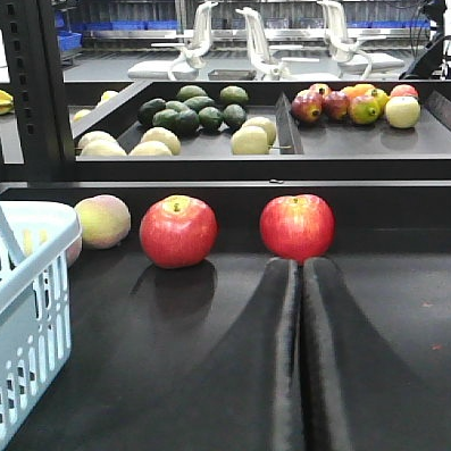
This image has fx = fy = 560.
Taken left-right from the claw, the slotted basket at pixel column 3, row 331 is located 223 mm left.
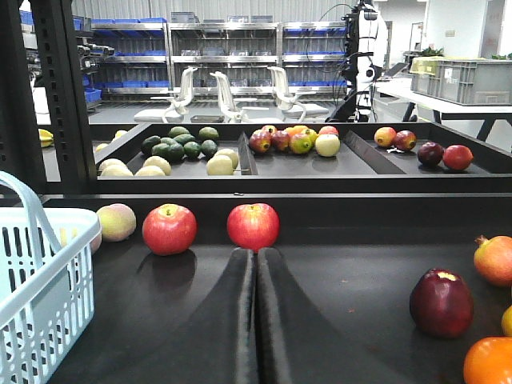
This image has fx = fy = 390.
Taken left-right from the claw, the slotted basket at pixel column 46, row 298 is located 222 mm left.
